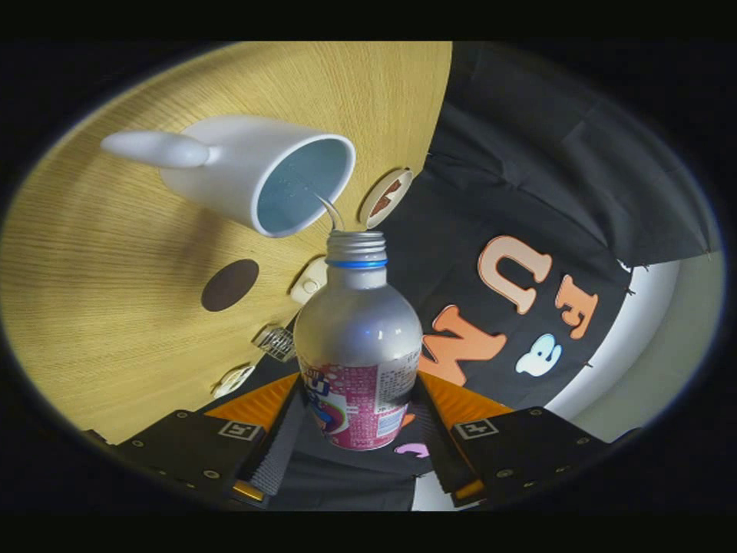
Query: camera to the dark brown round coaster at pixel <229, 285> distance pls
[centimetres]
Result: Roughly 30.0 cm
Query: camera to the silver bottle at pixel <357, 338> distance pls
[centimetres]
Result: Roughly 10.2 cm
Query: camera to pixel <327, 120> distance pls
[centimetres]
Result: Roughly 24.1 cm
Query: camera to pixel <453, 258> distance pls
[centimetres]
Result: Roughly 80.7 cm
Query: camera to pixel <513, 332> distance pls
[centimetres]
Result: Roughly 75.8 cm
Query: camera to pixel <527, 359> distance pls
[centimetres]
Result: Roughly 72.6 cm
